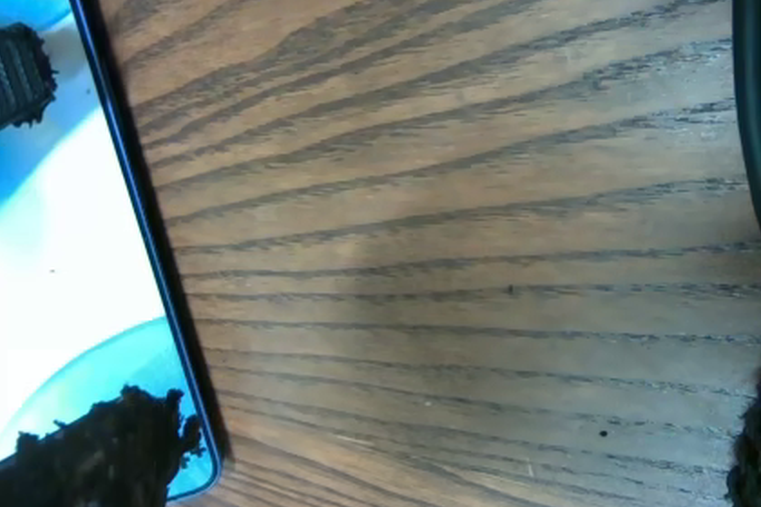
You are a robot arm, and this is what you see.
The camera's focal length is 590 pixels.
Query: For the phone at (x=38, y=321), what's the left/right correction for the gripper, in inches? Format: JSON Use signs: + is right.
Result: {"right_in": -5.0}
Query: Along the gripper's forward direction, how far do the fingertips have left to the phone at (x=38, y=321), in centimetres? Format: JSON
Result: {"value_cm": 6.9}
